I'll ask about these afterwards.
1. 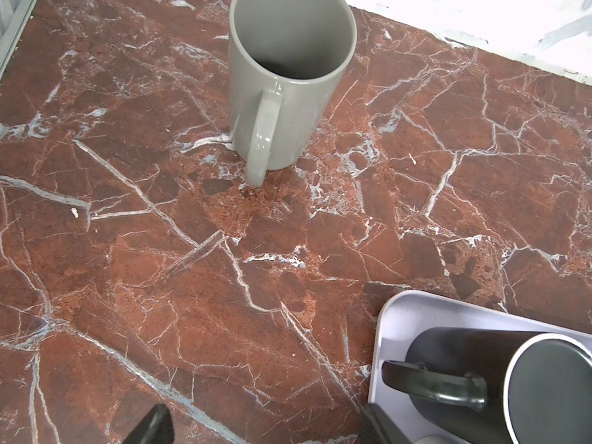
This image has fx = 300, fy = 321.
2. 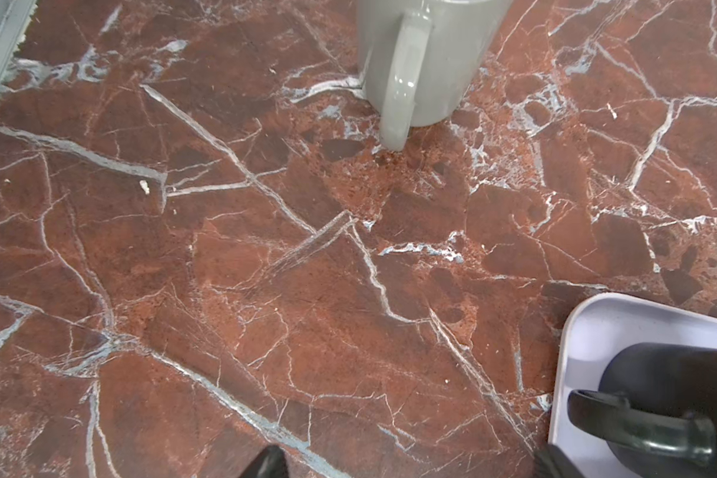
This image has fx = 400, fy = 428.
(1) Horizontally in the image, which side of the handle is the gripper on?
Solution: left
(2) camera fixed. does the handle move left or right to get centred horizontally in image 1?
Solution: left
